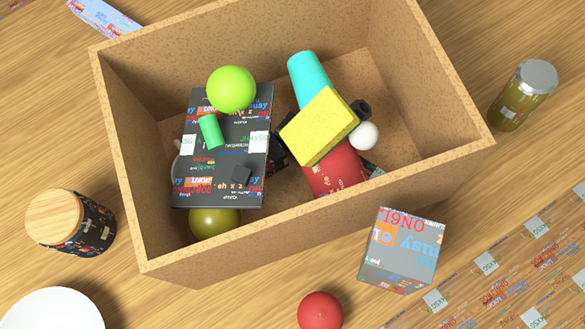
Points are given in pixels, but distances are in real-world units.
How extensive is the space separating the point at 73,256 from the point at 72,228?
13.3cm

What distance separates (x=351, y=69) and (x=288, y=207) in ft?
0.854

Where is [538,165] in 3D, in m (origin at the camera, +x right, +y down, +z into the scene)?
(0.370, 0.002, 0.715)

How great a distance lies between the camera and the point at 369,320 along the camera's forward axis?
66.1 cm

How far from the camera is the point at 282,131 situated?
23.84 inches

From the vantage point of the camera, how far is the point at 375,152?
0.739 metres

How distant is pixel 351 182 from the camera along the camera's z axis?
613 millimetres

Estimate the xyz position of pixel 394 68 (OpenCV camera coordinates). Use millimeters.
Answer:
(152, -143, 703)

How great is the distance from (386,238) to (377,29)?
350 mm

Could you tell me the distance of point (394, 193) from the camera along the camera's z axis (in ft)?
1.810

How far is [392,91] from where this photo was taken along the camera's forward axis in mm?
750

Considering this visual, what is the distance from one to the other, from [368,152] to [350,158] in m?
0.128

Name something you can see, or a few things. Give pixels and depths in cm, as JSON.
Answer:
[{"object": "box", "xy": [401, 252], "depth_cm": 50.5}, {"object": "block", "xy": [241, 175], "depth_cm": 56.7}, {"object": "sponge", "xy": [320, 127], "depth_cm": 57.8}, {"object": "book", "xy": [217, 165], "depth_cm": 60.7}]

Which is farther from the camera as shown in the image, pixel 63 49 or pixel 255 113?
pixel 63 49

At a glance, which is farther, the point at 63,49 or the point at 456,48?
the point at 63,49

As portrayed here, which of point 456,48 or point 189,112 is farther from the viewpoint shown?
point 456,48

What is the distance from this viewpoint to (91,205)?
0.661 m

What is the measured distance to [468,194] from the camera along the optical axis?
2.325 feet
